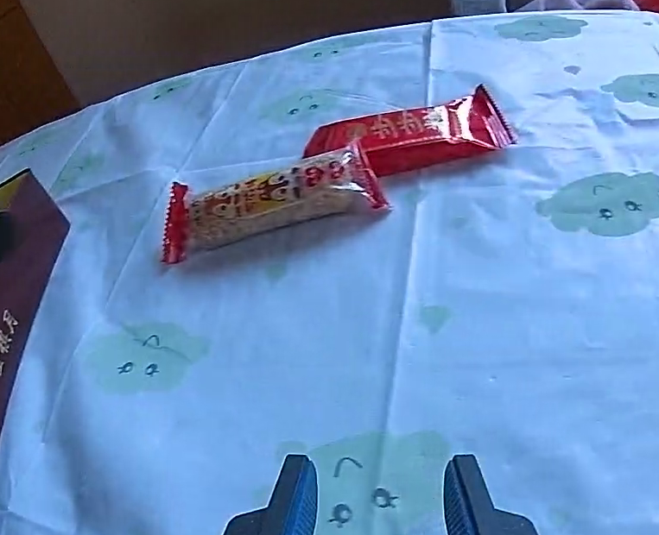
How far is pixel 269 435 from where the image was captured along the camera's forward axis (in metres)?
0.192

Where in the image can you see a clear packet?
[275, 206]

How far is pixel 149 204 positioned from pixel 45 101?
5.413 ft

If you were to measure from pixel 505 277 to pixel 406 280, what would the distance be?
0.043m

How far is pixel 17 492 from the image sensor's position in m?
0.203

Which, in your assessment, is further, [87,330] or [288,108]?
[288,108]

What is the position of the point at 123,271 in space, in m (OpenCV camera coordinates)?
(-0.121, 0.000, 0.297)

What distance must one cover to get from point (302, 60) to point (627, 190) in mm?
298

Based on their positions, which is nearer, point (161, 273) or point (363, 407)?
point (363, 407)

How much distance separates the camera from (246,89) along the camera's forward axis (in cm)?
42.1

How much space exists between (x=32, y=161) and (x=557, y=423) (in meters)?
0.559

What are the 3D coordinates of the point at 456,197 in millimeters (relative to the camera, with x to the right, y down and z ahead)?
(62, -35, 256)

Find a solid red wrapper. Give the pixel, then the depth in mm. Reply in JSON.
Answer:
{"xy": [413, 140], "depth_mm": 278}

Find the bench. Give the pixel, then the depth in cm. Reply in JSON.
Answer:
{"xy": [564, 286], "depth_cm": 19.9}

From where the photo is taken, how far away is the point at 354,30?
1335 mm

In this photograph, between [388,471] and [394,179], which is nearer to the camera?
[388,471]

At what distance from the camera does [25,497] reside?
0.199 meters

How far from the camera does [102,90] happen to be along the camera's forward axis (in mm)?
1701

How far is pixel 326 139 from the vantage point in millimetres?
307

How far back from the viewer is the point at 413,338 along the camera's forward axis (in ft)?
0.669

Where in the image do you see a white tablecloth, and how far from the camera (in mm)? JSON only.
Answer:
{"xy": [564, 330], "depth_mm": 185}
